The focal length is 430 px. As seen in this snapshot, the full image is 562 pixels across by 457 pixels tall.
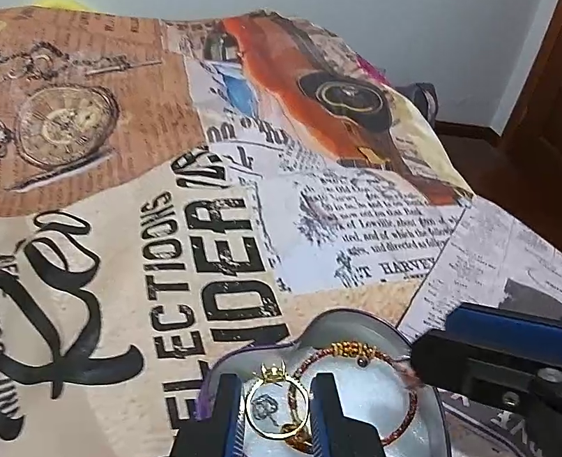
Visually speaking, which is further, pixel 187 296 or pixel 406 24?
pixel 406 24

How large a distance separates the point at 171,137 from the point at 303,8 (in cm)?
121.9

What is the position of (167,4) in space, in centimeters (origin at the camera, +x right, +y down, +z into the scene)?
(-36.5, -74.6, 123.9)

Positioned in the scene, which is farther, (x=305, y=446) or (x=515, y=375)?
(x=305, y=446)

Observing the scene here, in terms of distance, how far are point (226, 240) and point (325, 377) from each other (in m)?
0.15

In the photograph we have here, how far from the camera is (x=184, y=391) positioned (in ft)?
0.58

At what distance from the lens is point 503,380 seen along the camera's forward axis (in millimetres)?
102

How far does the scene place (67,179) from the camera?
0.41 metres

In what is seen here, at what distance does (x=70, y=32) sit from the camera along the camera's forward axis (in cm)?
50.8

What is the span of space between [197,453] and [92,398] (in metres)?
0.11

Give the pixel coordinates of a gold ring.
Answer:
(273,414)

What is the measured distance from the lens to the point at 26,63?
45.6cm

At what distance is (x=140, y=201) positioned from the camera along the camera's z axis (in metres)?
0.29

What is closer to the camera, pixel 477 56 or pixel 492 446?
pixel 492 446

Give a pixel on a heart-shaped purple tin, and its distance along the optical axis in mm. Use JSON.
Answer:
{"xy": [438, 446], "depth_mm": 145}

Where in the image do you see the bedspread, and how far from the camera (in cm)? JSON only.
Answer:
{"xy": [70, 264], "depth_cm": 25.2}

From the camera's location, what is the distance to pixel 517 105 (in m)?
1.96

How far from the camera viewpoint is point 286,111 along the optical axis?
597 mm

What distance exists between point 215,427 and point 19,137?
468mm

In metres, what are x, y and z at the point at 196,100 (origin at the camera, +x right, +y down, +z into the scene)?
(-0.100, -0.154, 0.489)
